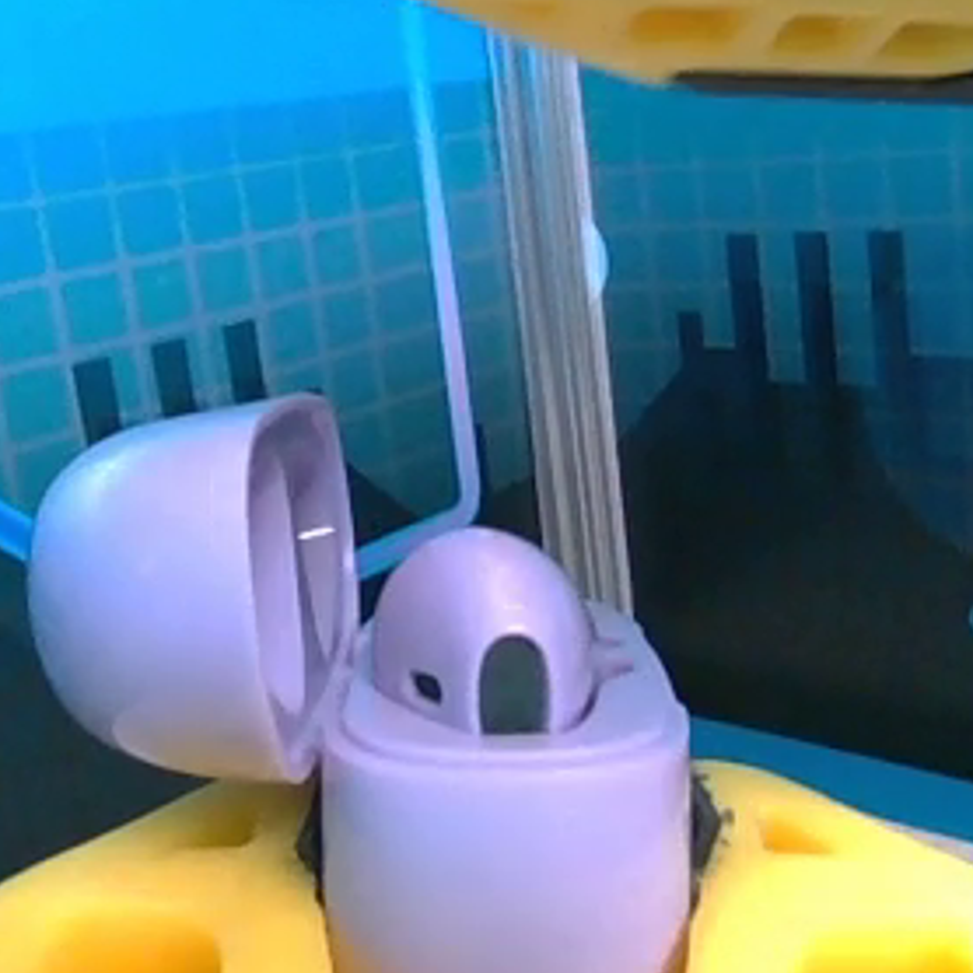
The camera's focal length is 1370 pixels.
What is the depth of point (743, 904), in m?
0.069
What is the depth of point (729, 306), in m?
0.783
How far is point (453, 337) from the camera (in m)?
0.803
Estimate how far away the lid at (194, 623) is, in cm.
7.2
